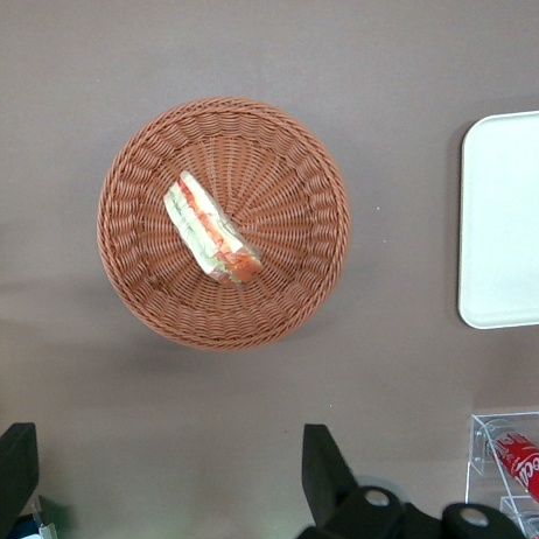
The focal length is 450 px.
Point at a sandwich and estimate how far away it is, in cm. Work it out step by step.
Position in the image: (211, 228)
Edge pixels: (188, 248), (226, 218)
Size in pixels = sqrt((226 - 188)**2 + (248 - 218)**2) = 48 px
Actual size ~ 5.3 cm
Depth = focal length * actual size / size in pixels = 450 * 5.3 / 48 = 49.7 cm
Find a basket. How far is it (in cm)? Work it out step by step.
Position in the image: (298, 293)
Edge pixels: (97, 223), (350, 223)
Size in pixels = 350 - 97 = 253 px
Actual size ~ 29.3 cm
Depth = focal length * actual size / size in pixels = 450 * 29.3 / 253 = 52.1 cm
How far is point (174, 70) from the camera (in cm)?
54.0
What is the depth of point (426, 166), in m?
0.554
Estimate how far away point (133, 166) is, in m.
0.527
